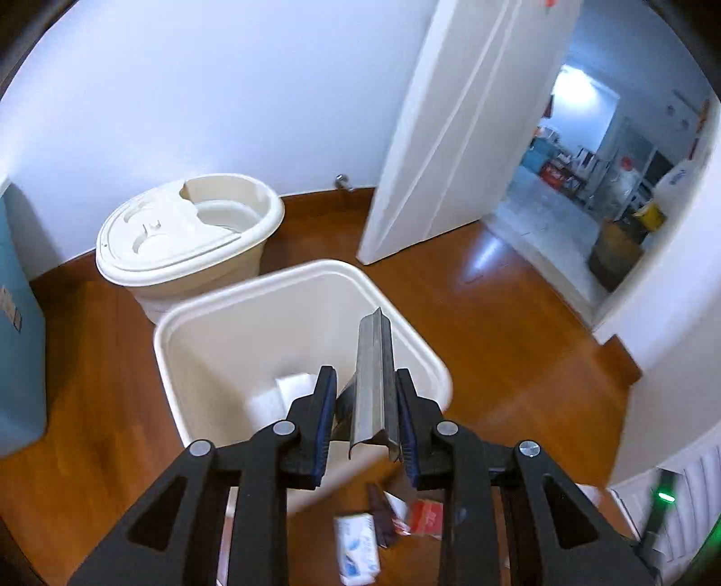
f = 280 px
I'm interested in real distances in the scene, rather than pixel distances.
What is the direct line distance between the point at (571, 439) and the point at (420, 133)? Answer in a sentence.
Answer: My estimate is 833 mm.
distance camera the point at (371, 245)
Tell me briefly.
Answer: Depth: 686 mm.
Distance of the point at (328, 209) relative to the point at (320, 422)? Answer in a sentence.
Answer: I'd say 847 mm.
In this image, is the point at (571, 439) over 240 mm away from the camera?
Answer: Yes.
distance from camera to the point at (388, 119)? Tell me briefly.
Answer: About 705 mm from the camera.
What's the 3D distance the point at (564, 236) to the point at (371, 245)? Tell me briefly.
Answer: 1770 mm or so.
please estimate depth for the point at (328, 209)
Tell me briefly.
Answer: Close to 852 mm.
